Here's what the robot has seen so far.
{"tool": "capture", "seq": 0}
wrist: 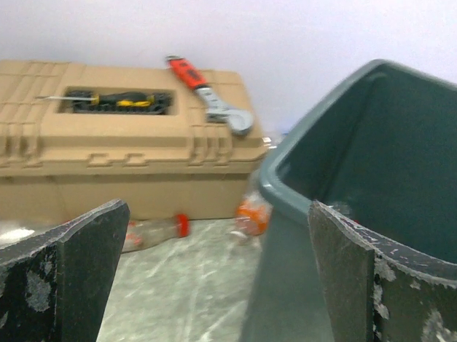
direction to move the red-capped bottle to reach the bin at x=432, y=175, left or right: right
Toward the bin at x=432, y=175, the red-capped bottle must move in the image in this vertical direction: up.
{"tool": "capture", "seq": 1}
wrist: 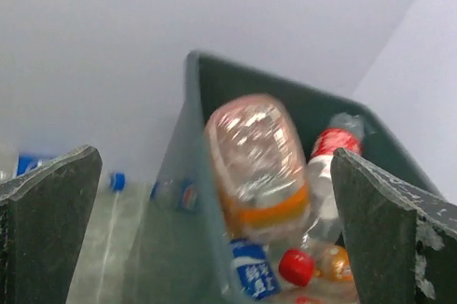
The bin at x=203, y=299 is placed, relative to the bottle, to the left in this shot.
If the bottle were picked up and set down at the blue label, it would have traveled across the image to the left.
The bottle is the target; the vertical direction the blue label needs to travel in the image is up.
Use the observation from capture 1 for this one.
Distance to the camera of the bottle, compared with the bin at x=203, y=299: farther.
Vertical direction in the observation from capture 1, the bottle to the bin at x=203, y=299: down.
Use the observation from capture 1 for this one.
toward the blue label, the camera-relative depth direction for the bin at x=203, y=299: farther
